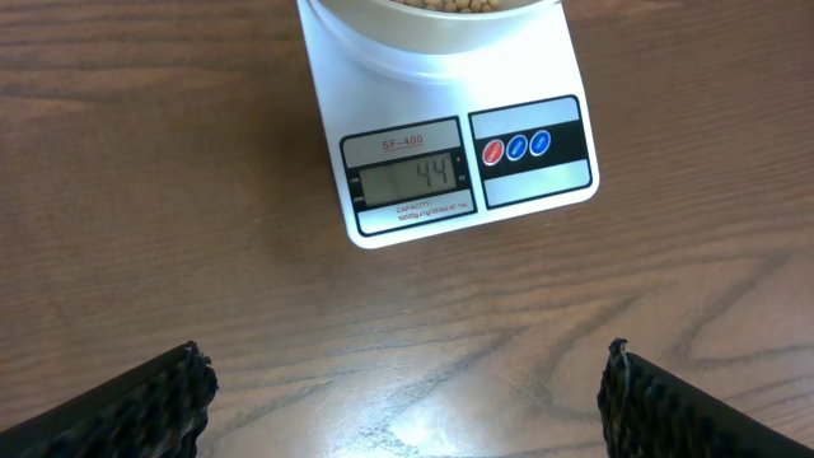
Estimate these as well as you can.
Query: How much do the fingers need to go left or right to get in line with the display at column 402, row 180? Reply in plain English.
Result: Measured sideways from the fingers, the position of the display at column 402, row 180 is 4 millimetres left.
Query: How much do the fingers need to go left or right to get in line with the bowl at column 420, row 31? Reply in plain English.
Result: Measured sideways from the fingers, the position of the bowl at column 420, row 31 is 5 millimetres right.
Query: How much do the fingers need to go left or right to get in line with the scale at column 459, row 135? Reply in plain English.
Result: Measured sideways from the fingers, the position of the scale at column 459, row 135 is 28 millimetres right.
Query: The scale at column 459, row 135 relative to the end effector axis, up/down, as seen from the wrist camera? Reply in plain English.
Result: The up/down offset of the scale at column 459, row 135 from the tool axis, in the gripper frame, is 18 millimetres up.
